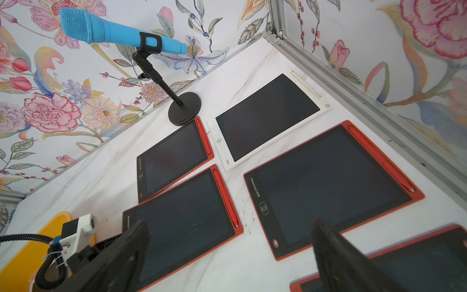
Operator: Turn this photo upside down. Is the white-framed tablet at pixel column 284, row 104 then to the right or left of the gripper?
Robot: Left
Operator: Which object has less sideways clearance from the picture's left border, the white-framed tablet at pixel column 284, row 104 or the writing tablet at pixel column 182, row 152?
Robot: The writing tablet
